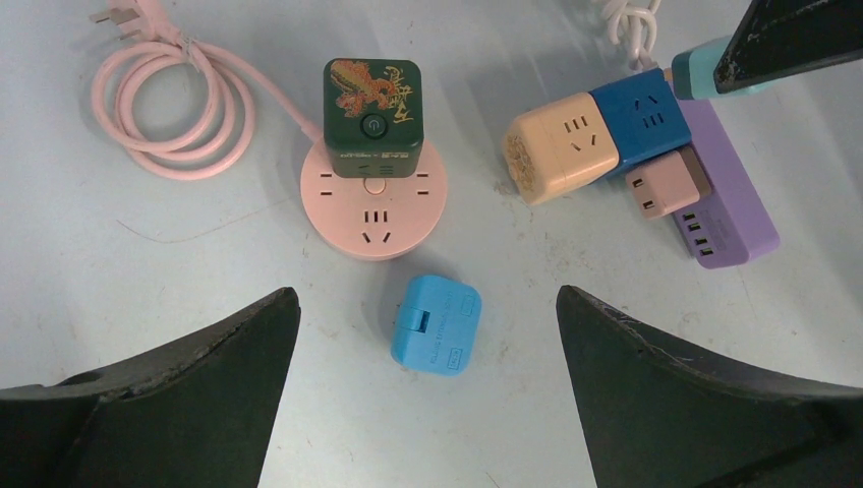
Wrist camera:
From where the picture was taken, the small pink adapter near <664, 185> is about 0.311 meters away.
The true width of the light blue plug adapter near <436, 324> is 0.058 meters.
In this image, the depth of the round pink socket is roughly 0.301 meters.
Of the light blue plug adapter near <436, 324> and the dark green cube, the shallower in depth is the dark green cube.
